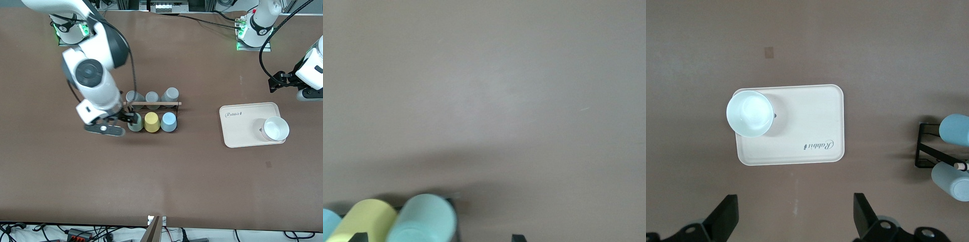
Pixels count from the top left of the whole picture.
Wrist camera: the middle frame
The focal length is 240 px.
[request] How far to the left or right of where the gripper is pointing is the sage-green tumbler at (x=421, y=234)?
a) 2.8 centimeters left
b) 2.8 centimeters right
[reply] a)
[request] What is the forward (approach-axis) distance from the jaw tips to the sage-green tumbler at (x=421, y=234)?
a) 15.4 centimeters
b) 9.3 centimeters
c) 25.5 centimeters
d) 5.6 centimeters
[reply] b)
